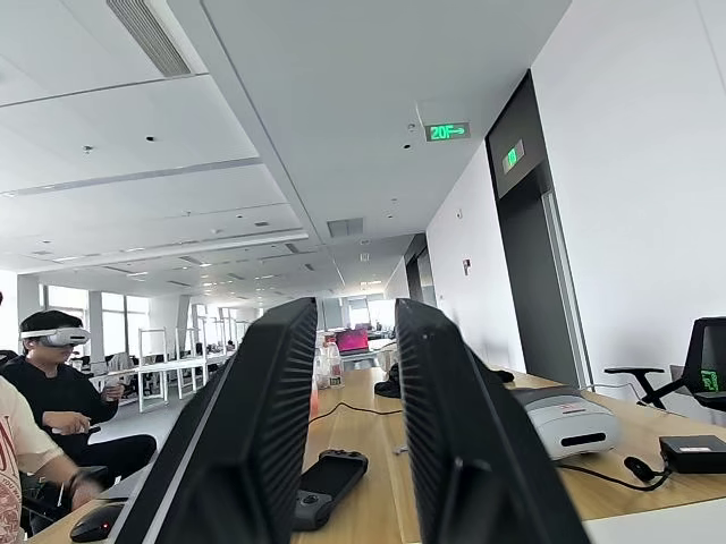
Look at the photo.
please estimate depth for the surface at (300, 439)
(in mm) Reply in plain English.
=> In this image, the depth of the surface at (300, 439) is roughly 69 mm.
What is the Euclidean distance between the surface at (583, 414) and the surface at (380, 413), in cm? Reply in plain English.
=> In the real scene, the surface at (583, 414) and the surface at (380, 413) are separated by 56.7 cm, point to point.
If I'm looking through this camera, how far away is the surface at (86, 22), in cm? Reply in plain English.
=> The surface at (86, 22) has a depth from the camera of 157.4 cm.
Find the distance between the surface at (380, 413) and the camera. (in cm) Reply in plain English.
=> The surface at (380, 413) is at a depth of 100.9 cm.
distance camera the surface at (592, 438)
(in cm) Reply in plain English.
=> The surface at (592, 438) sits 55.8 cm from the camera.
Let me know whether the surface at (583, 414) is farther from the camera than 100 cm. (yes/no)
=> no
